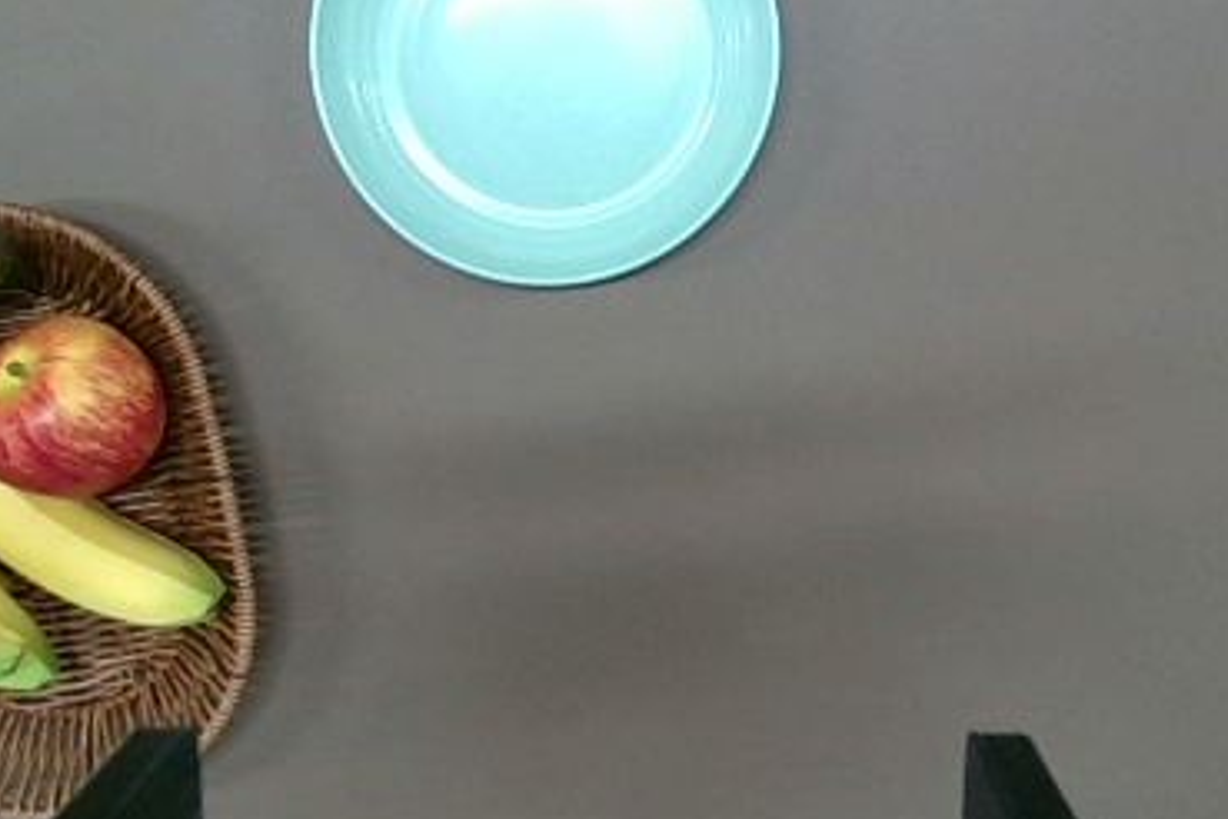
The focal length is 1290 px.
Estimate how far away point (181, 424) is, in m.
0.569
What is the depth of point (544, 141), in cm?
56.6
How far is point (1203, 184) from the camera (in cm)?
56.9
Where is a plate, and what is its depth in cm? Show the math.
Location: (544, 8)
Endpoints: (311, 48), (777, 48)
Apparent size = 777 - 311 = 466 px
Actual size: about 19.7 cm
Distance = focal length * actual size / apparent size = 1290 * 19.7 / 466 = 54.5 cm
